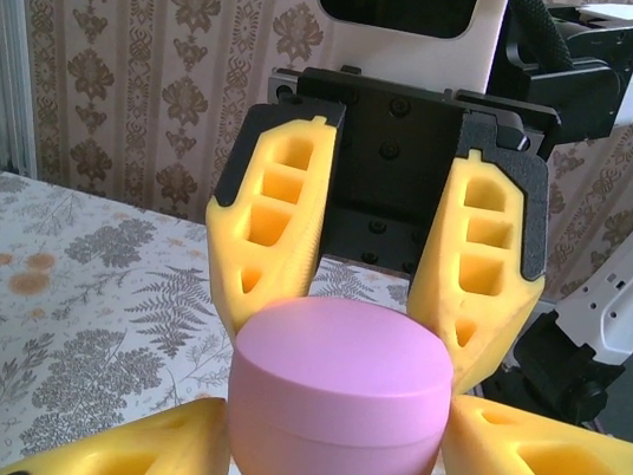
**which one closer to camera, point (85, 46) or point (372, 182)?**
point (372, 182)

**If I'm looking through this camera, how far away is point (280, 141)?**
around 12.4cm

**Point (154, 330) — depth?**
around 50.5cm

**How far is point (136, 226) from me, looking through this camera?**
around 66.2cm

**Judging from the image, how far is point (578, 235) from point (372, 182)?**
around 68.3cm

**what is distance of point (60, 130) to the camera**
around 73.0cm

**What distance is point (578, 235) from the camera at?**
around 71.7cm

